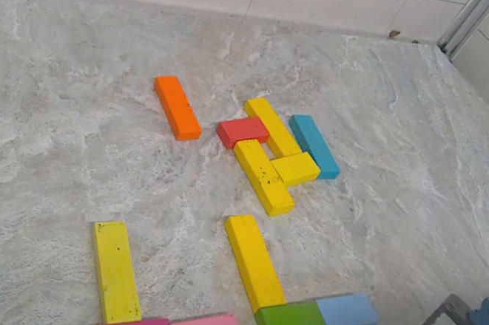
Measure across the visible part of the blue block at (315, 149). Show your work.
True span ≈ 8.7 cm
Opposite edges: (296, 115), (331, 178)
Span in pixels = √((331 − 296)² + (178 − 115)²) = 72 px
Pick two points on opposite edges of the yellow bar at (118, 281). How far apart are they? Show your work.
True span ≈ 8.0 cm
Opposite edges: (110, 222), (124, 322)
Span in pixels = √((124 − 110)² + (322 − 222)²) = 101 px
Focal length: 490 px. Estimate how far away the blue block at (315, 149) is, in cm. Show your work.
Depth = focal length × true span ÷ span in pixels = 490 × 8.7 ÷ 72 = 59.2 cm
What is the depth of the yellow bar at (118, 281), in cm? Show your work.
Depth = focal length × true span ÷ span in pixels = 490 × 8.0 ÷ 101 = 38.8 cm
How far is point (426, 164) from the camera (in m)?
0.663
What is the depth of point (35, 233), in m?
0.418
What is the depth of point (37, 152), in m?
0.474
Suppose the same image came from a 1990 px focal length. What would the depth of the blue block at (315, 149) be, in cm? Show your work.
Depth = focal length × true span ÷ span in pixels = 1990 × 8.7 ÷ 72 = 240.5 cm
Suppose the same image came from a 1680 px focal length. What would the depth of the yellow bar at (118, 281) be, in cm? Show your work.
Depth = focal length × true span ÷ span in pixels = 1680 × 8.0 ÷ 101 = 133.1 cm
